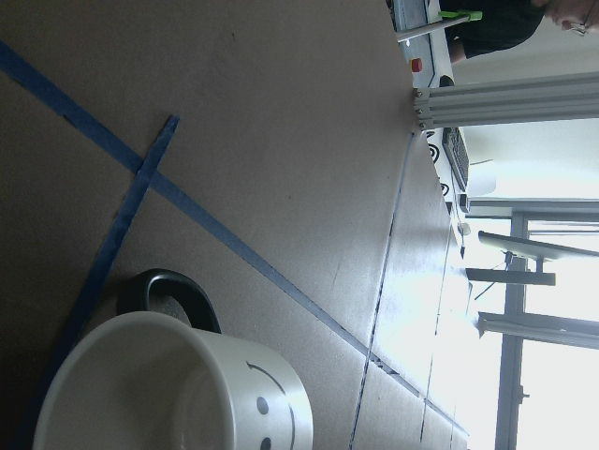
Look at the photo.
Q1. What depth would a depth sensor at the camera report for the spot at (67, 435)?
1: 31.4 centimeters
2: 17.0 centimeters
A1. 2: 17.0 centimeters

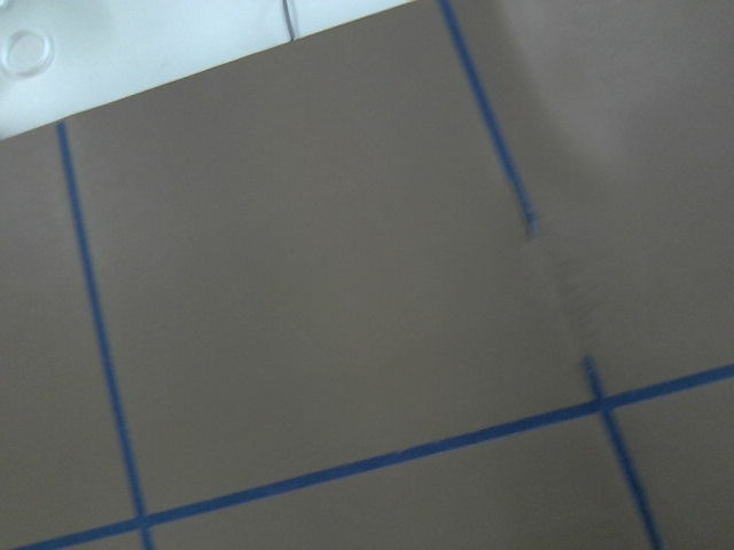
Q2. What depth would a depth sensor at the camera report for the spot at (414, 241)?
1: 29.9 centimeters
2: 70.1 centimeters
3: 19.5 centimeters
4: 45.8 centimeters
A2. 4: 45.8 centimeters

